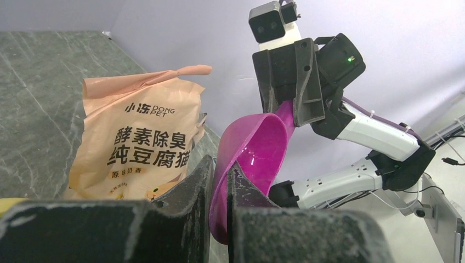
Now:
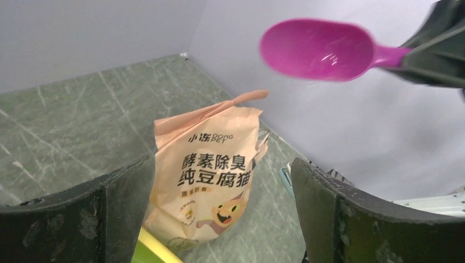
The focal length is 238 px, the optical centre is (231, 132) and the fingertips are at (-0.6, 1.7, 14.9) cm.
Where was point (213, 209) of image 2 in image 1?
[147, 193]
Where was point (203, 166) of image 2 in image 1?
[140, 142]
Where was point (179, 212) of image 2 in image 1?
[108, 196]
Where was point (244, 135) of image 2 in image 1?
[186, 110]
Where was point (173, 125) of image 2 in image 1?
[108, 87]
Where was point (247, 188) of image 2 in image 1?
[184, 171]
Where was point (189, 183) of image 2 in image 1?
[121, 162]
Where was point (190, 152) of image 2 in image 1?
[125, 125]
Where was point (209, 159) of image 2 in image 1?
[146, 135]
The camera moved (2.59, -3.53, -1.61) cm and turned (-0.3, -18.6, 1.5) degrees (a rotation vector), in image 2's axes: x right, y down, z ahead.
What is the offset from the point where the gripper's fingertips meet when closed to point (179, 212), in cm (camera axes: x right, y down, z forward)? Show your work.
In image 1: (108, 196)
Lens distortion: small
With the camera's turn undone = (108, 196) rotated by (0.3, 18.6, -1.5) degrees = (196, 190)
Disparity in y = 190 - 212 = -22 px
Pixels from centre = 190 - 132 = 58 px
Depth = (focal length · move down - pixels from centre · move ahead) / disparity = (238 · (-3.53) - 58 · (-1.61)) / (-22) = (-840.14 - (-93.38)) / (-22) = -746.76 / (-22) = 33.9 cm
Right of the camera = (x - centre x) · depth / focal length = (179 - 231) · 33.9 / 238 = -7.4 cm
Down from the camera = (y - centre y) · depth / focal length = (212 - 132) · 33.9 / 238 = 11.4 cm
Offset = (right, down, depth) - fingertips = (-7.4, 11.4, 33.9) - (-0.6, 1.7, 14.9) = (-6.8, 9.7, 19.0) cm
Between the fingers? no
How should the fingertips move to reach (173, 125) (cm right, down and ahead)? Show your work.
In image 1: (108, 87)
Lens distortion: small
With the camera's turn undone = (108, 87) rotated by (0.3, 18.6, -1.5) degrees = (193, 92)
Disparity in y = 92 - 125 = -33 px
Pixels from centre = 92 - 132 = -40 px
Depth = (focal length · move down - pixels from centre · move ahead) / disparity = (238 · (-3.53) - (-40) · (-1.61)) / (-33) = (-840.14 - 64.4) / (-33) = -904.54 / (-33) = 27.4 cm
Right of the camera ≈ -6.8 cm
Down from the camera ≈ -0.9 cm
Offset = (right, down, depth) - fingertips = (-6.8, -0.9, 27.4) - (-0.6, 1.7, 14.9) = (-6.2, -2.6, 12.5) cm
Between the fingers? no
